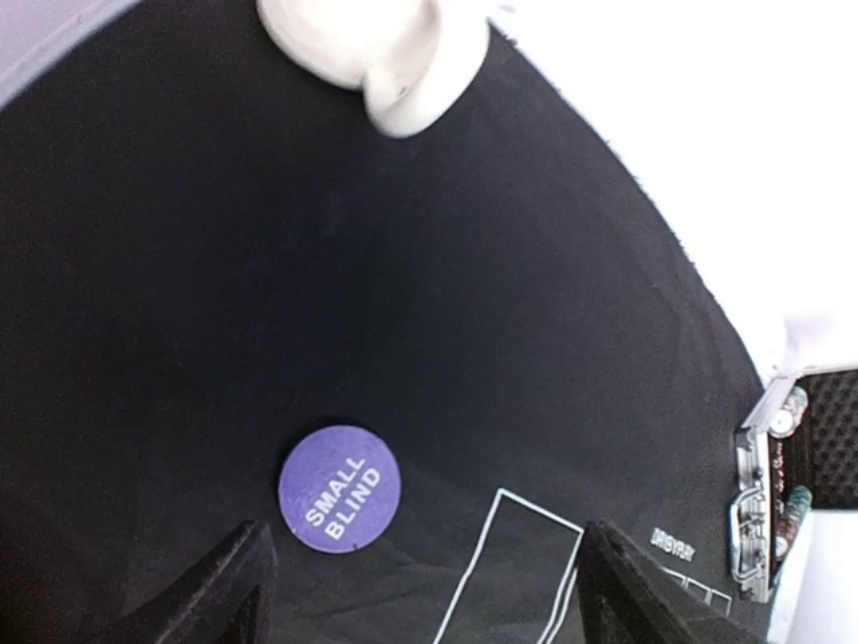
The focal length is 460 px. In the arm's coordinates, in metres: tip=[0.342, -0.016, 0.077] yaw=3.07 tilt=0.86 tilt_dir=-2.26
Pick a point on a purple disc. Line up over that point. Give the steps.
Purple disc: at (341, 483)
Going straight down, the gripper lands at: (321, 502)
Error right in the picture ~ 0.008 m
Error up in the picture ~ 0.007 m
Picture right, in the arm's axes = (cos(yaw), sin(yaw)) = (cos(3.07), sin(3.07)) = (-0.997, 0.072)
Picture up, in the arm's axes = (-sin(yaw), cos(yaw)) = (-0.072, -0.997)
Move = error right * picture right + error up * picture up = 0.008 * (-0.997, 0.072) + 0.007 * (-0.072, -0.997) = (-0.008, -0.006) m
Goal = tip + move = (0.342, -0.016) + (-0.008, -0.006) = (0.334, -0.022) m
Distance to move = sqrt((-0.008)**2 + (-0.006)**2) = 0.010 m
Lined up to begin with (within 0.02 m)? 0.010 < 0.02, so yes
